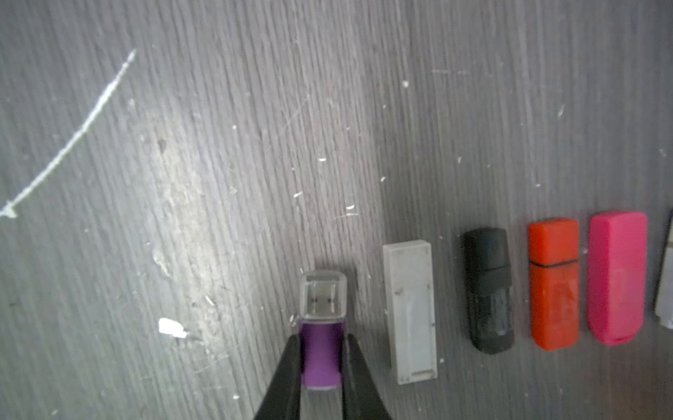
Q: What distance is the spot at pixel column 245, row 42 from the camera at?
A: 85 mm
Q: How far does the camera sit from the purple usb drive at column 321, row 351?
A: 89 mm
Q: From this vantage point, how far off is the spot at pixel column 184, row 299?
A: 93 mm
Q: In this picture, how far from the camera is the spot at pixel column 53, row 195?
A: 84 mm
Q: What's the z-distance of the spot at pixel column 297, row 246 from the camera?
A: 95 mm
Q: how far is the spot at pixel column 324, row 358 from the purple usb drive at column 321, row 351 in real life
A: 3 mm
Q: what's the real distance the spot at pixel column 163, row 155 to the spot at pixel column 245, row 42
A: 49 mm
